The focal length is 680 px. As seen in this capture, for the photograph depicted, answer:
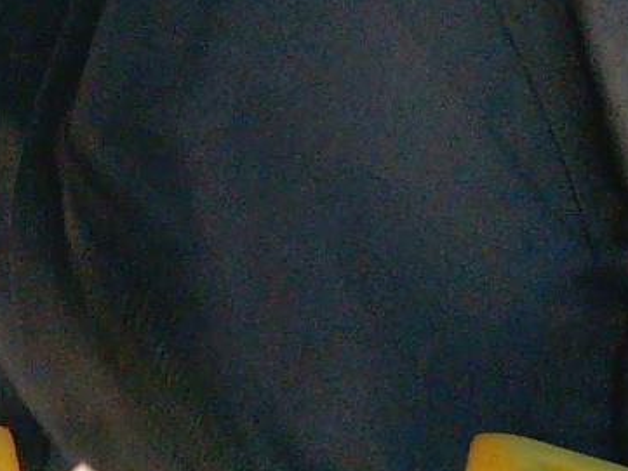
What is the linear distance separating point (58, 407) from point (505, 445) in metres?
0.082

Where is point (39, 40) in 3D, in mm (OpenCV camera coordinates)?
(-59, -42, 139)

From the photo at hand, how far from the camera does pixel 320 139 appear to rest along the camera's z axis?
187mm

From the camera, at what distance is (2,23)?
137 mm

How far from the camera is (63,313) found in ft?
0.402

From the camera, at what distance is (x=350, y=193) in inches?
7.65

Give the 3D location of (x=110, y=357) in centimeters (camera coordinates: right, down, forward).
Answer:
(-3.8, 2.3, 12.3)

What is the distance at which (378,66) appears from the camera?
0.661 ft

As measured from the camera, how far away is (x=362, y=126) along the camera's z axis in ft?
0.649

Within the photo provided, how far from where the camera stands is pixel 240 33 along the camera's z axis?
170mm

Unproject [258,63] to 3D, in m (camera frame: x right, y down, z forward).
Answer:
(-0.015, -0.044, 0.173)

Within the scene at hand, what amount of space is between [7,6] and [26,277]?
0.200ft

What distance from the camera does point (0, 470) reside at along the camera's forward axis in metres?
0.084

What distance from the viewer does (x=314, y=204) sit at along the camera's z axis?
184 millimetres
